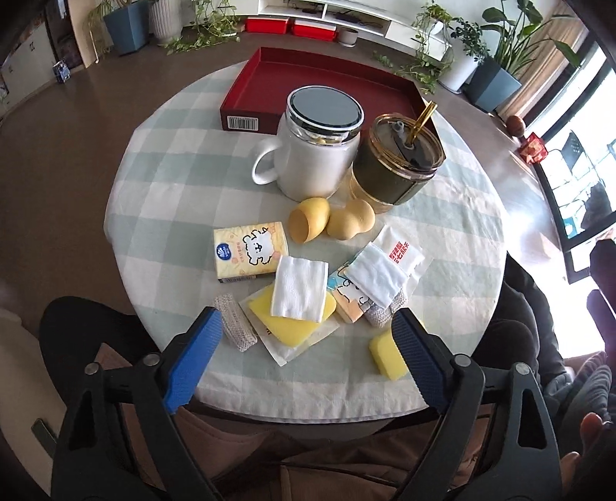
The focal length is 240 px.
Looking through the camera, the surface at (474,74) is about 51.8 in away.
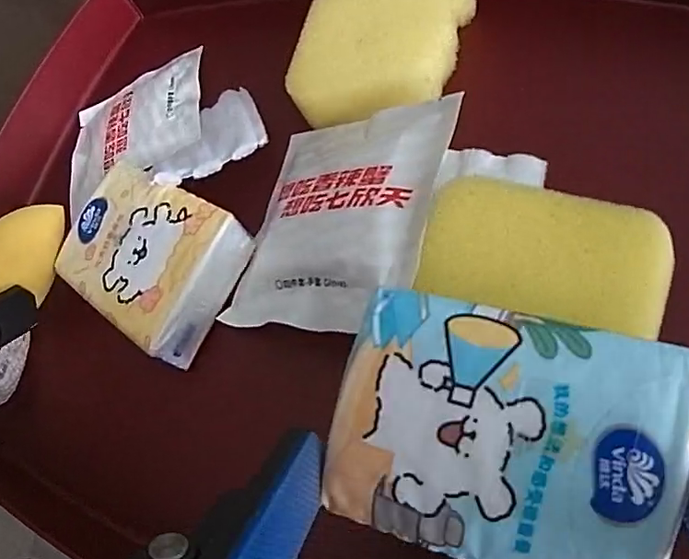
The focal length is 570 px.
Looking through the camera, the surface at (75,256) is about 8.0 in away.
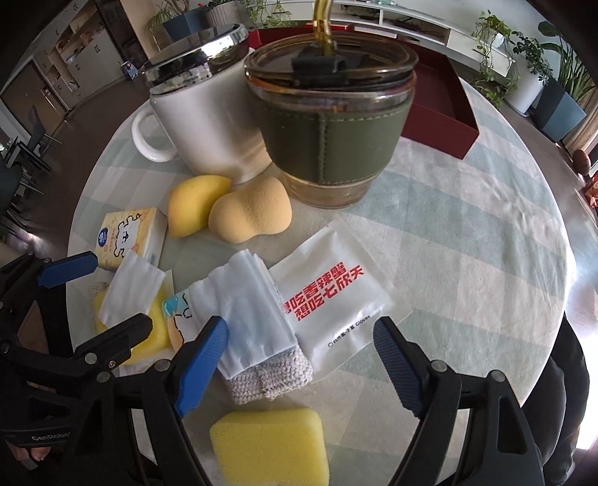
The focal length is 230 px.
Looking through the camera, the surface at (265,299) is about 4.5 in away.
